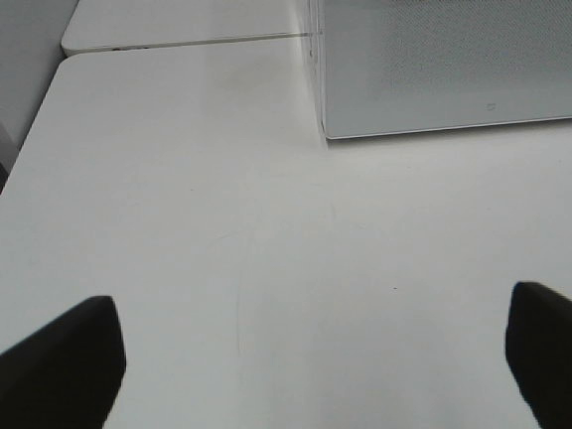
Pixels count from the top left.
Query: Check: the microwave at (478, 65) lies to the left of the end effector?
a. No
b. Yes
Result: a. No
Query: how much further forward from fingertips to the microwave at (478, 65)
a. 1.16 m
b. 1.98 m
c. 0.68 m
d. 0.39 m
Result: d. 0.39 m
